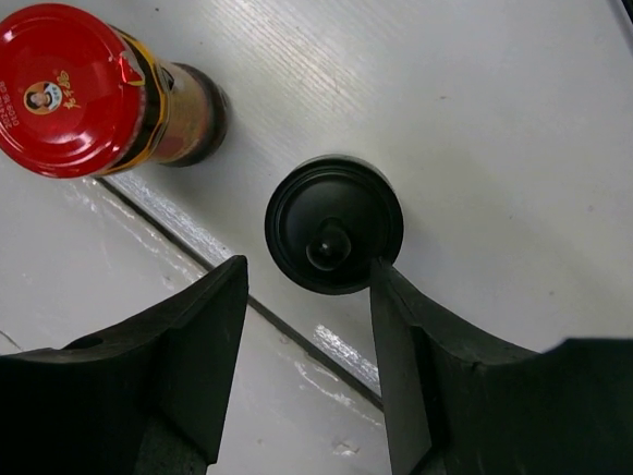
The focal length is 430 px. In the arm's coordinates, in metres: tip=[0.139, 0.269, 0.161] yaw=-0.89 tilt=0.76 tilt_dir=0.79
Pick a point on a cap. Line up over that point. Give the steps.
Cap: pixel (333, 216)
Spot straight below the gripper: (309, 263)
Gap right in the image ≈ 0.006 m
Gap up in the image ≈ 0.013 m
Image right, in the arm's axes = (cos(yaw), sin(yaw)) = (cos(-0.89), sin(-0.89)) = (0.629, -0.777)
Image up, in the arm's axes = (-sin(yaw), cos(yaw)) = (0.777, 0.629)
Move = gap right × image right + gap up × image up = 0.006 × (0.629, -0.777) + 0.013 × (0.777, 0.629) = (0.014, 0.004) m
New position = tip + move = (0.139, 0.269) + (0.014, 0.004) = (0.153, 0.273) m
Distance to move = √(0.014² + 0.004²) = 0.015 m
Lined up to begin with (within 0.02 m)? 0.015 < 0.02, so yes
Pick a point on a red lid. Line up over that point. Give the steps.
Red lid: pixel (60, 98)
Spot straight below the gripper: (309, 263)
Gap right in the image ≈ -0.095 m
Gap up in the image ≈ 0.060 m
Image right, in the arm's axes = (cos(yaw), sin(yaw)) = (cos(-0.89), sin(-0.89)) = (0.629, -0.777)
Image up, in the arm's axes = (-sin(yaw), cos(yaw)) = (0.777, 0.629)
Move = gap right × image right + gap up × image up = -0.095 × (0.629, -0.777) + 0.060 × (0.777, 0.629) = (-0.013, 0.112) m
New position = tip + move = (0.139, 0.269) + (-0.013, 0.112) = (0.126, 0.381) m
Distance to move = √((-0.013)² + 0.112²) = 0.113 m
Lined up to begin with (within 0.02 m)? 0.113 ≥ 0.02, so no
